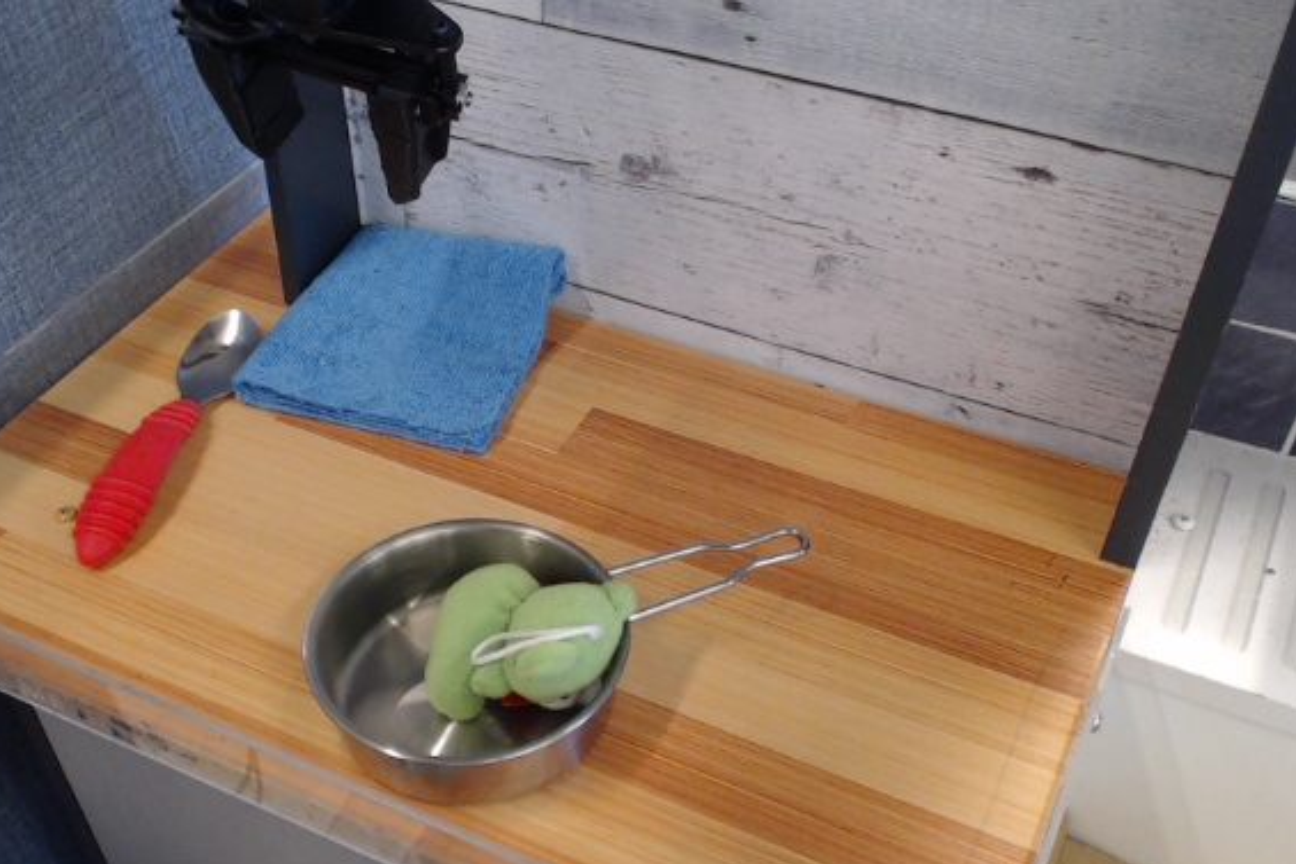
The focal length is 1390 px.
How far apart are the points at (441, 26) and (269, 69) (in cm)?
8.3
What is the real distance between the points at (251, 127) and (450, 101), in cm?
8.2
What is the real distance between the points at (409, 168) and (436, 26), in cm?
4.9
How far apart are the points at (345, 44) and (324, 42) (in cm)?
0.7
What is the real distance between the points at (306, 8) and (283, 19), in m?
0.012
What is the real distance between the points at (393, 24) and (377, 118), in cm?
3.0
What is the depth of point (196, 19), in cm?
43.6
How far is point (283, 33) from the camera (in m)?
0.415
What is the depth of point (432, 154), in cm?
46.6
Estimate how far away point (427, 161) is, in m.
0.464
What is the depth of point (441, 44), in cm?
40.5
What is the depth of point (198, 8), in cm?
43.5
